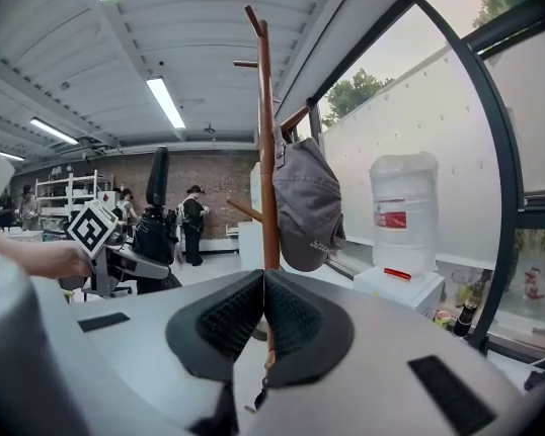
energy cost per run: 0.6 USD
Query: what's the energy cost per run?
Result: The energy cost is 0.6 USD per run.
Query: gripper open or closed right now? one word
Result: Closed
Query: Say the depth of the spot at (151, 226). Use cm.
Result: About 24 cm from the camera.
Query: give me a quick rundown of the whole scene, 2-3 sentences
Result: It's an indoor workspace with a white ceiling, strip lights and a brick wall at the back, where a few people are standing. A wooden coat stand with a grey cap on it is just past the gripper. On the right, a big clear water bottle sits on a white dispenser by the windows.
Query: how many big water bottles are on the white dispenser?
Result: Just one
